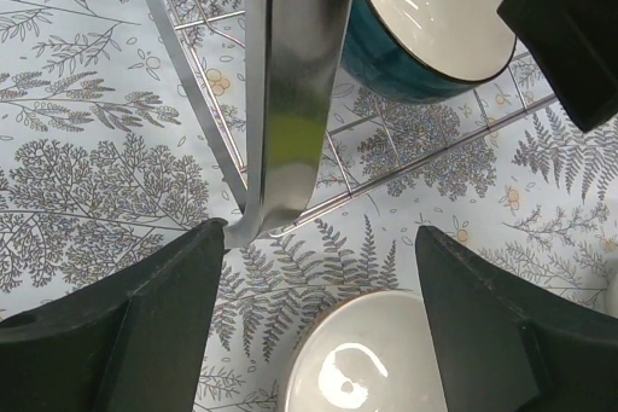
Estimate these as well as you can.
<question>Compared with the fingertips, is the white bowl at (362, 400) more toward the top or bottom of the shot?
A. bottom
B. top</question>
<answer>A</answer>
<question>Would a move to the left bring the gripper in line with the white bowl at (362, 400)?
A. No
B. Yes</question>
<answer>A</answer>
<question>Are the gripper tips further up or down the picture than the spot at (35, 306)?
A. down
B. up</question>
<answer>B</answer>
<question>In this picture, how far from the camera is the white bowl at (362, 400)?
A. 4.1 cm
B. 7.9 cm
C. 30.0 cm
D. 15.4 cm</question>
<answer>C</answer>
